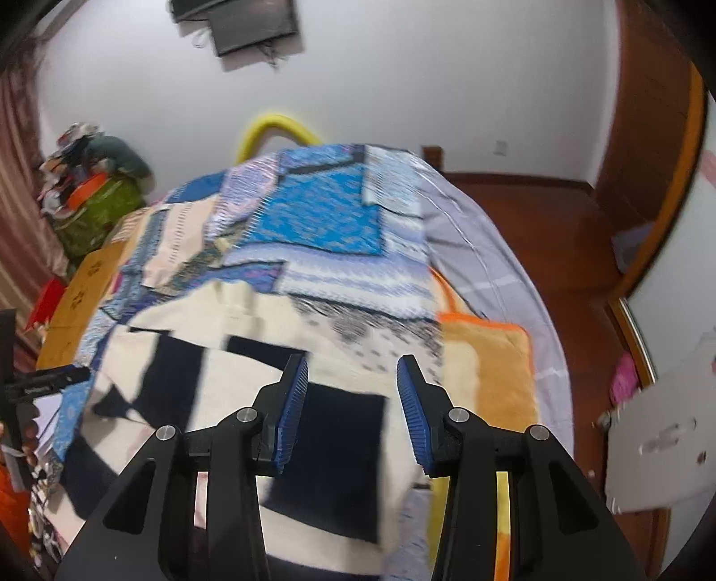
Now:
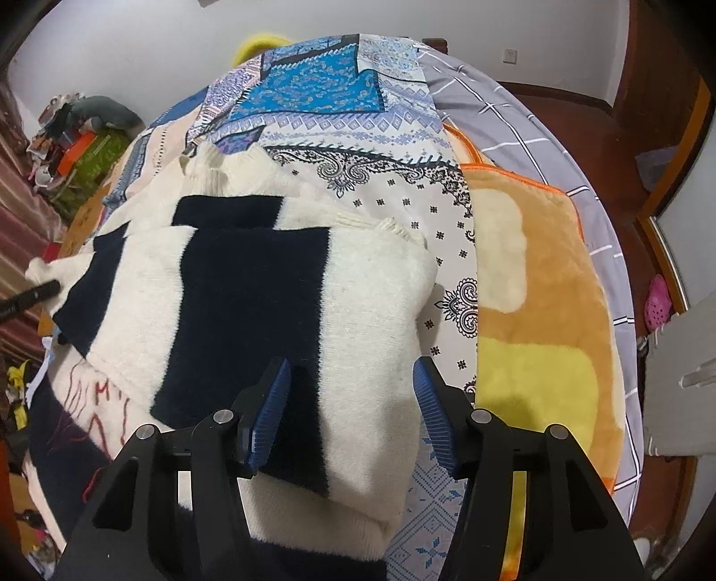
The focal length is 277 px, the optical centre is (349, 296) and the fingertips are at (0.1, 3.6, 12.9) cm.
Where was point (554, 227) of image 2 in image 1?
[504, 365]
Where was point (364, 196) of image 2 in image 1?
[365, 349]
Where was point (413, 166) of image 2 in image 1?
[402, 321]
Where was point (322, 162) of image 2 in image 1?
[334, 316]
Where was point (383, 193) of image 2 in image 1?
[379, 346]
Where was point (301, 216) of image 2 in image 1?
[322, 369]
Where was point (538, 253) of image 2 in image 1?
[487, 389]
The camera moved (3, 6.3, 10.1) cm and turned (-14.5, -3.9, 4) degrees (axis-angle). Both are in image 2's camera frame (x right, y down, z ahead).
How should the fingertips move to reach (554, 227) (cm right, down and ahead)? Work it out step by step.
In image 1: (504, 365)
Lens distortion: too large to triangulate
Depth by eye ≈ 20.4 cm
Right of the camera ≈ 19.4 cm
Down from the camera ≈ -6.6 cm
From the fingertips = (right, down, depth) - fingertips = (19.4, -6.6, 20.4) - (0.1, 3.6, 12.9) = (19.3, -10.2, 7.5) cm
Would closing now pinch that exact spot? no
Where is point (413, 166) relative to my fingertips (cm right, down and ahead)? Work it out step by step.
In image 1: (402, 321)
Lens distortion: too large to triangulate
Depth by eye ≈ 24.6 cm
Right of the camera ≈ 6.3 cm
Down from the camera ≈ -12.8 cm
From the fingertips = (right, down, depth) - fingertips = (6.3, -12.8, 24.6) - (0.1, 3.6, 12.9) = (6.2, -16.4, 11.7) cm
Would closing now pinch that exact spot? no
